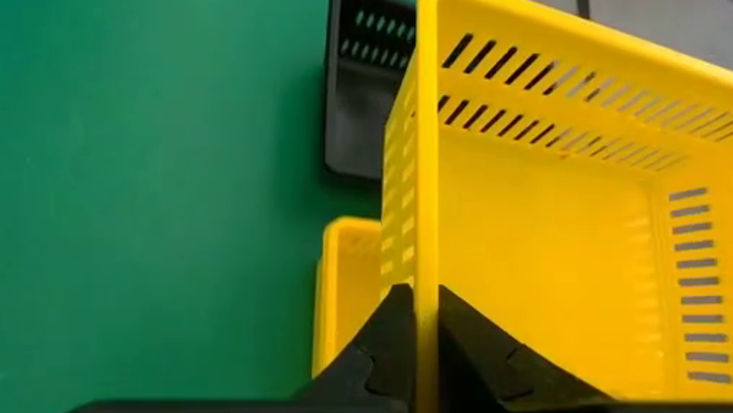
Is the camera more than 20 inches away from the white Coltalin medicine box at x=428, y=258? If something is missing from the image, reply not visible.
not visible

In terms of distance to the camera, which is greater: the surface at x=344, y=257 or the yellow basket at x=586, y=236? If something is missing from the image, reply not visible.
The surface at x=344, y=257

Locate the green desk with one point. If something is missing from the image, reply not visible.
x=111, y=178

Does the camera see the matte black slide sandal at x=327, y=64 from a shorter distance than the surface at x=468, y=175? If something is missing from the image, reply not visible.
not visible

